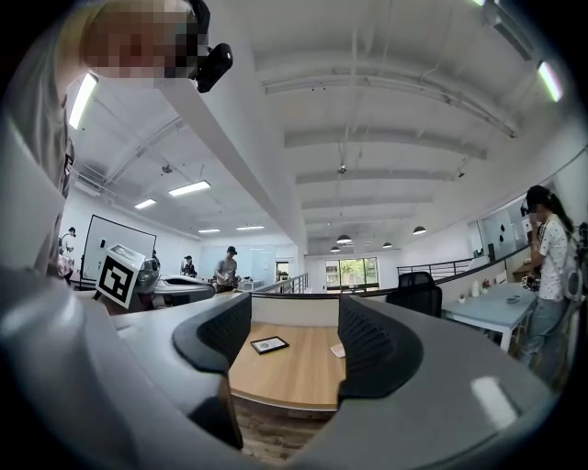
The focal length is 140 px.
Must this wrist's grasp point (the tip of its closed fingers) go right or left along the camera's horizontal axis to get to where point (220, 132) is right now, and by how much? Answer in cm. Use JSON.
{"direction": "left", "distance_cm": 52.5}

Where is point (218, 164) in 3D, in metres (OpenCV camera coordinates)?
(-1.851, -1.663, 3.018)

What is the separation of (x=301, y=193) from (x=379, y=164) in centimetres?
250.0

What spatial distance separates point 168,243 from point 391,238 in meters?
10.878

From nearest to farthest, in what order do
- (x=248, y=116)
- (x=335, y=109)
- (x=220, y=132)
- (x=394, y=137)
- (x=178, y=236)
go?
(x=220, y=132), (x=248, y=116), (x=335, y=109), (x=394, y=137), (x=178, y=236)

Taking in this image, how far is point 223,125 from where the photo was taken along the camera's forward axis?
2.692 ft

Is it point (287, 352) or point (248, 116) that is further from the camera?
point (248, 116)

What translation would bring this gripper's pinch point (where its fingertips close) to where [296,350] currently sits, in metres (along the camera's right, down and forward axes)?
(0.029, 0.671, 0.585)

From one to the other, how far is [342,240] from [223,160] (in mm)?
4266

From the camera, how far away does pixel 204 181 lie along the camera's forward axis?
235.6 cm

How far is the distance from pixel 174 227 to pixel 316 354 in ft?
22.512

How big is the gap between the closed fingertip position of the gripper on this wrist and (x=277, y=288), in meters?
2.527

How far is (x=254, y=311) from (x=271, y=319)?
0.614 feet

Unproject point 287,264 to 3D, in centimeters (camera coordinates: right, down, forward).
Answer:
(-25.0, 150.3, 612.4)

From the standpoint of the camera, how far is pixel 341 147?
2658 mm

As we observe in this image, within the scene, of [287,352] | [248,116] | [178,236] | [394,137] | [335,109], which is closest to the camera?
[287,352]

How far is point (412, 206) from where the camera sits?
488.7 cm

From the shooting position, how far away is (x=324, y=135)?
2346 mm

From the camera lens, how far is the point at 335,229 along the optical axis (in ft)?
22.474

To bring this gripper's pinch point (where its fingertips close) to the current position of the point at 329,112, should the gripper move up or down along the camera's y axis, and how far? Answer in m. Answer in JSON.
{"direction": "up", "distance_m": 2.091}

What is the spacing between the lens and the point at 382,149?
2.625 m

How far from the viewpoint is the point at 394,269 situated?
19.205 feet

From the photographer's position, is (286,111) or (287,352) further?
(286,111)

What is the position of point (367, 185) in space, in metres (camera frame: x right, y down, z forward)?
(2.399, -1.474, 4.047)

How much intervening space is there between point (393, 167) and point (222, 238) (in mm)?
7384

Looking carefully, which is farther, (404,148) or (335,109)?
(404,148)

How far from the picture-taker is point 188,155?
2.553 m
